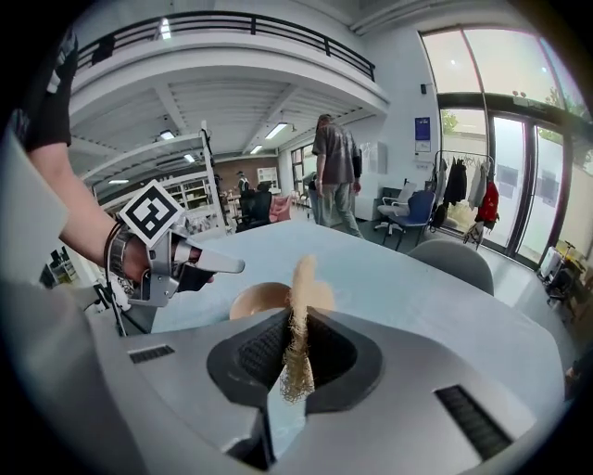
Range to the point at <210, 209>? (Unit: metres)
1.46 metres
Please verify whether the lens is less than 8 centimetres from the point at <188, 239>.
no
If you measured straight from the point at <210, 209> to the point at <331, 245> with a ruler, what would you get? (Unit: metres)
1.56 metres
